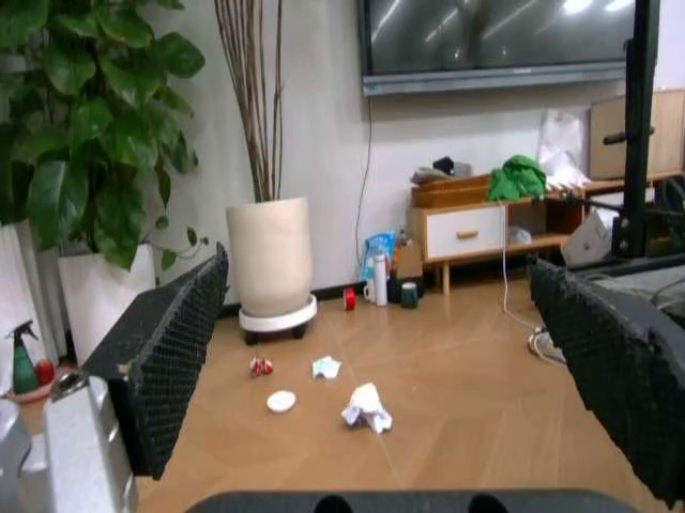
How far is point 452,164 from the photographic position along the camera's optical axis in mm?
1995

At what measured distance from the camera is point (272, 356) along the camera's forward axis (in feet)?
4.980

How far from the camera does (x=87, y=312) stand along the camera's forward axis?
1467mm

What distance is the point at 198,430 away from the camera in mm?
1090

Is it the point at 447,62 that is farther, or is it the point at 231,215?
the point at 447,62

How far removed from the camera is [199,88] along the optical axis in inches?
76.43

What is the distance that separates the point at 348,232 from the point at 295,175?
1.357ft

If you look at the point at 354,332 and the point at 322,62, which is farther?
the point at 322,62

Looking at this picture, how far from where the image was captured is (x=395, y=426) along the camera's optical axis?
99.9 cm

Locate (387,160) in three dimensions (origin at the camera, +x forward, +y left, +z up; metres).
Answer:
(2.165, -0.305, 0.463)

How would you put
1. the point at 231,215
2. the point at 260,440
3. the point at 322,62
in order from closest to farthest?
the point at 260,440 → the point at 231,215 → the point at 322,62

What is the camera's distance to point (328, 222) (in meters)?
2.133

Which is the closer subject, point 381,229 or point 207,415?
point 207,415

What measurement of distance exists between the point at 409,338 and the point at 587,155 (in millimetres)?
1845

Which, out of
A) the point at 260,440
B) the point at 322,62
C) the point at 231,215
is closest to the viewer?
the point at 260,440

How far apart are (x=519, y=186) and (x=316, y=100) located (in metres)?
1.280

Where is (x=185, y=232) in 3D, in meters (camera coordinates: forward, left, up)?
(2.006, 0.900, 0.116)

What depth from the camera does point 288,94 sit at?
6.645 ft

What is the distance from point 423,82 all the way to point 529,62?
0.744 m

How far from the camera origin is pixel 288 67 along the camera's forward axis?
2.006m

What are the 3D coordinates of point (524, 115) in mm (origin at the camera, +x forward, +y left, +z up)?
(2299, -1249, 723)

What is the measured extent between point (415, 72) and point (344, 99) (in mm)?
445

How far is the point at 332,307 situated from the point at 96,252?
1176mm
